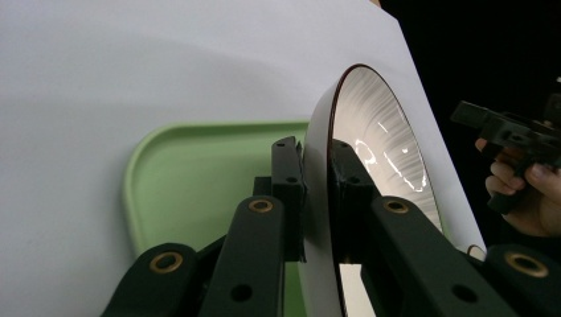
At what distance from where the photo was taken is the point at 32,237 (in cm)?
10.5

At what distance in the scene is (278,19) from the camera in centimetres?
26.6

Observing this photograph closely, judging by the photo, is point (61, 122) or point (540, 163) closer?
point (61, 122)

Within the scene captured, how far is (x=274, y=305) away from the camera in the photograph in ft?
0.152

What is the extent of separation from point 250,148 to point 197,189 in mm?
49

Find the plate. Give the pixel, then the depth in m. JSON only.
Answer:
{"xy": [385, 147], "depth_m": 0.198}

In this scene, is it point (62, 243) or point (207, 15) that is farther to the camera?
point (207, 15)

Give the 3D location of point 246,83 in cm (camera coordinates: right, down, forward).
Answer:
(-2.5, -5.5, 21.0)

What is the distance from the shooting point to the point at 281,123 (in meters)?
0.205

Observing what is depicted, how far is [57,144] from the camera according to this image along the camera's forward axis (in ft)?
0.389

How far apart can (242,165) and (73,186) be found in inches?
3.48

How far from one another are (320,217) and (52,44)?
5.55 inches

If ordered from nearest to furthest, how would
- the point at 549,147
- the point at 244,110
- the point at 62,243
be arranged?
the point at 62,243, the point at 244,110, the point at 549,147

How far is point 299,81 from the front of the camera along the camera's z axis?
260 millimetres

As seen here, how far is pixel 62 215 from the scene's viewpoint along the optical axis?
0.371 ft

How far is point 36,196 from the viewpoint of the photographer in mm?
109

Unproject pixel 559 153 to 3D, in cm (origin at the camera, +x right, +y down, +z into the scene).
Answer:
(28.4, -0.5, 29.1)

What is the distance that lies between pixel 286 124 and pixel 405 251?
16.2 centimetres
